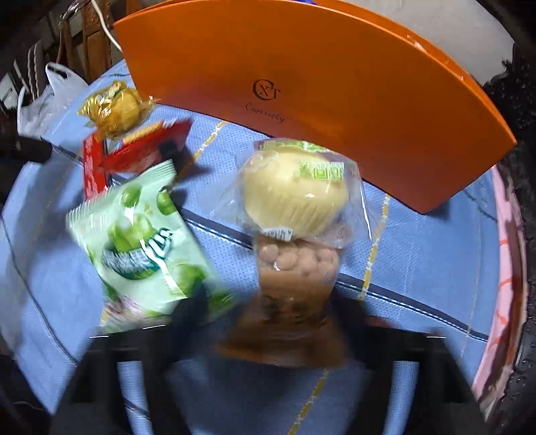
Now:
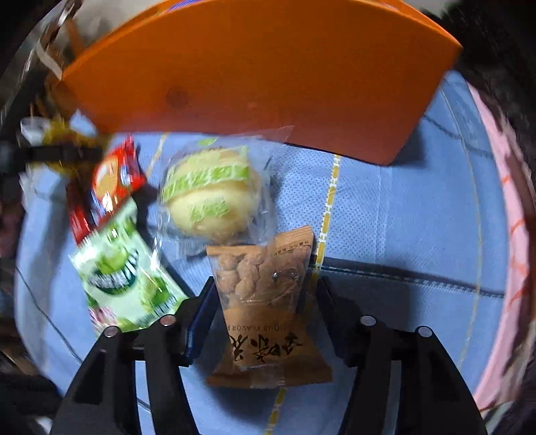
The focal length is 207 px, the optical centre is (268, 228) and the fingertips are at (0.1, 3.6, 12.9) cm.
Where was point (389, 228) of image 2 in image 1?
[416, 267]
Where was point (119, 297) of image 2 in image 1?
[141, 283]
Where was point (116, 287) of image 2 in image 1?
[138, 270]
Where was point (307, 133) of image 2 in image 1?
[367, 166]
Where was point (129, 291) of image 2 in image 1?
[154, 276]
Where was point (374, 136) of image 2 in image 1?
[424, 189]
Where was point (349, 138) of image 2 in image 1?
[402, 182]
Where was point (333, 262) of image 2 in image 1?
[376, 289]
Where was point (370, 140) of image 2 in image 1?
[419, 191]
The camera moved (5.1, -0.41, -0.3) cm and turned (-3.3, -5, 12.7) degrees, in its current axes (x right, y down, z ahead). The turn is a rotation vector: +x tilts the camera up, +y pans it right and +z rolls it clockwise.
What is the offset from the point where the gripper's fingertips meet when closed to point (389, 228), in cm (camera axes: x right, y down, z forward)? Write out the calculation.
Same point in image 1: (416, 267)
Lens distortion: too large to triangulate
Depth ≈ 12.6 cm
Right of the camera ≈ 8.3 cm
Down from the camera ≈ 0.0 cm
Offset = (right, down, depth) - fingertips = (8.3, 0.0, 12.6) - (0.1, 3.6, 12.9) = (8.2, -3.6, -0.3) cm
Is that point where the fingertips would close? no
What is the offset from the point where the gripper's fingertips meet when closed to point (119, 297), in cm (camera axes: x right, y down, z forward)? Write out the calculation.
Same point in image 1: (141, 283)
Lens distortion: too large to triangulate
Depth ≈ 12.0 cm
Right of the camera ≈ -11.3 cm
Down from the camera ≈ 5.2 cm
Offset = (right, down, depth) - fingertips = (-11.3, 5.2, 12.0) - (0.1, 3.6, 12.9) = (-11.4, 1.6, -0.9) cm
Is that point where the fingertips would close? no
